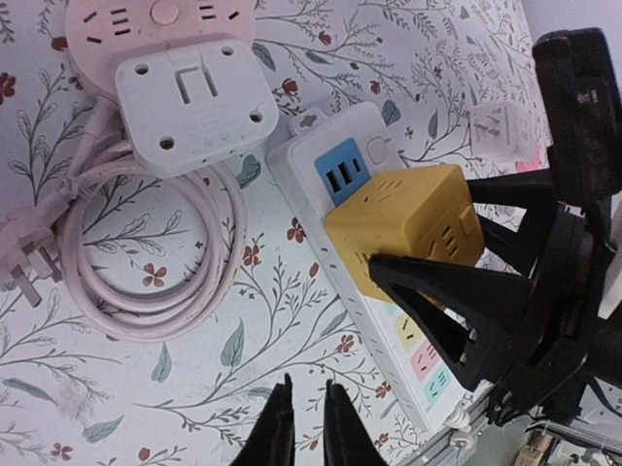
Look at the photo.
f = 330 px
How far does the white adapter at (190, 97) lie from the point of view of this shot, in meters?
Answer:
The camera is 0.122 meters from the white adapter at (190, 97).
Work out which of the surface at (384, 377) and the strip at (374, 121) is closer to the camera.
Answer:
It looks like the strip at (374, 121) is nearer.
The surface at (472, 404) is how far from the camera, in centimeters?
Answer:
It's about 37.0 centimeters away.
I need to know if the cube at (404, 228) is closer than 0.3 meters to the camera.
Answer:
Yes
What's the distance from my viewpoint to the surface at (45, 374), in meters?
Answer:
I'd say 0.130 meters.
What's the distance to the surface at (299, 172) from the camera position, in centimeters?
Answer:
Somewhere near 17.5 centimeters.
